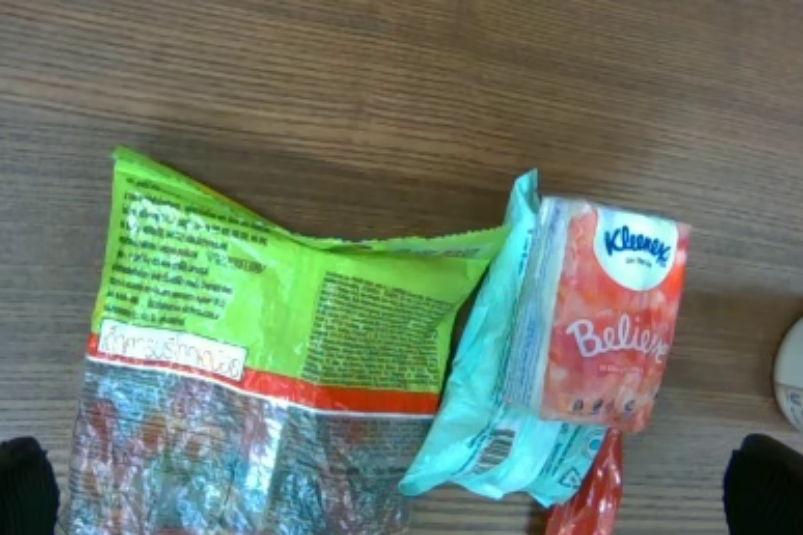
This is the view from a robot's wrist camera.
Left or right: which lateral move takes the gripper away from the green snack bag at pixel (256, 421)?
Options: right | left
right
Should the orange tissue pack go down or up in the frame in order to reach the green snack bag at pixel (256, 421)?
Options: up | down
down
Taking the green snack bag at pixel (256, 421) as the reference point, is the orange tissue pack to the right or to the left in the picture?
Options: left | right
right
